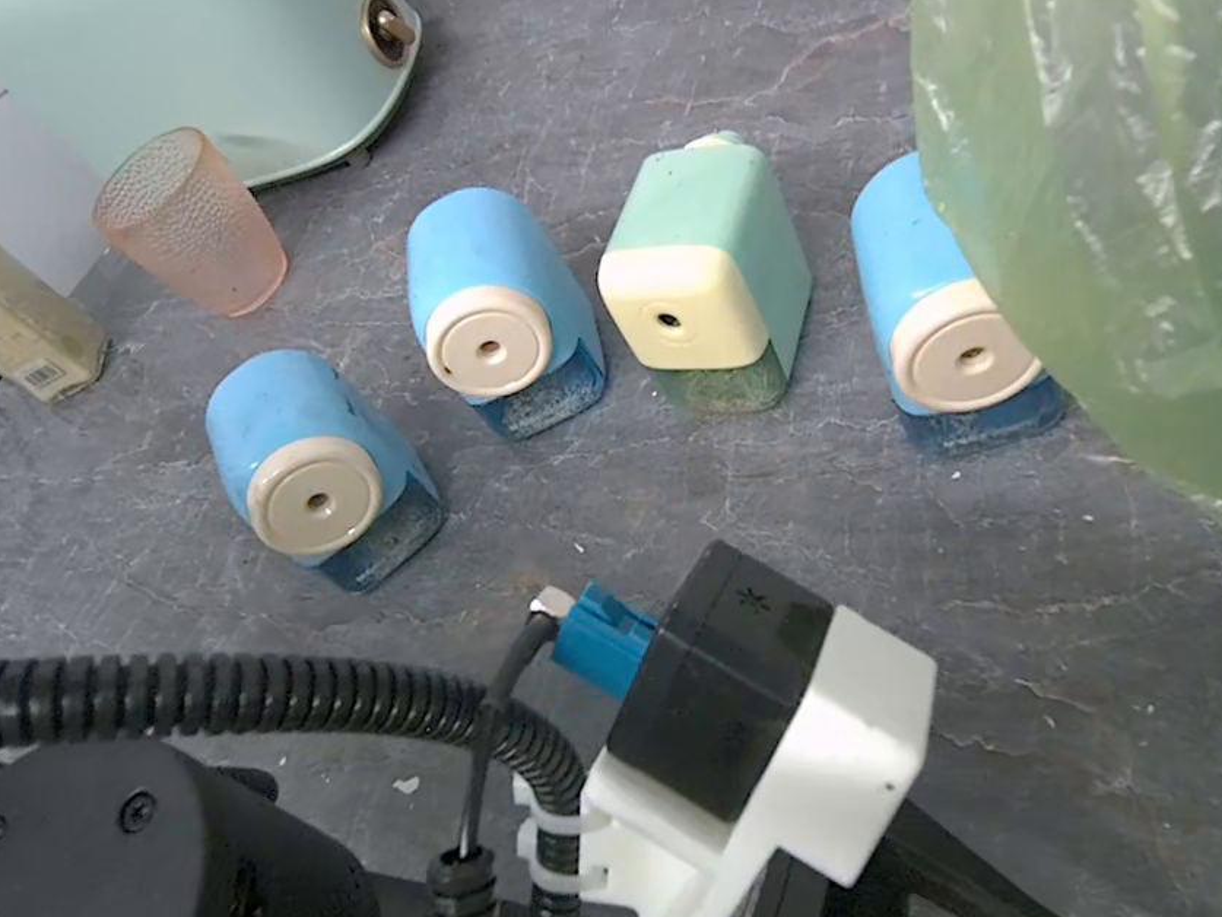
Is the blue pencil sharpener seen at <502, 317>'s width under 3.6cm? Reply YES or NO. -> NO
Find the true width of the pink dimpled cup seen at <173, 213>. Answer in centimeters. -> around 6.6cm
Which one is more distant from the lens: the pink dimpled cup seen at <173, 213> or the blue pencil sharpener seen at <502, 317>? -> the pink dimpled cup
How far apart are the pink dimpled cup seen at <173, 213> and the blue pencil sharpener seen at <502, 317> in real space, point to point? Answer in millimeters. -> around 254mm
